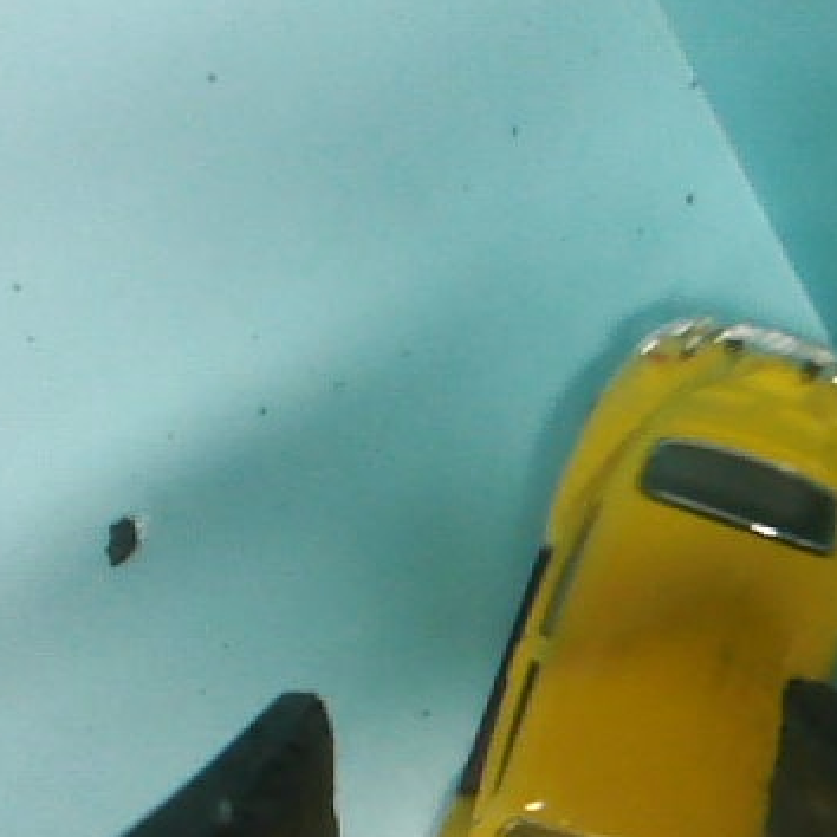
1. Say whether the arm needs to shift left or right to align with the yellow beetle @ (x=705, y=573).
I'm going with right.
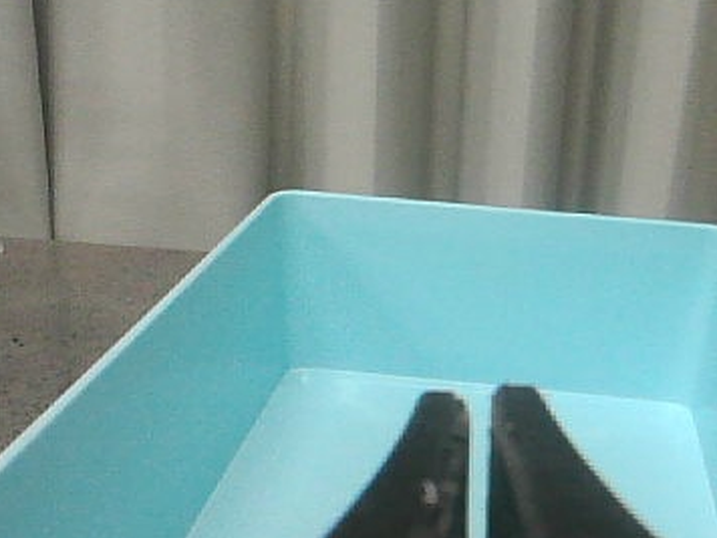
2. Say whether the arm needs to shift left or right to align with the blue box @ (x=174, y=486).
I'm going with left.
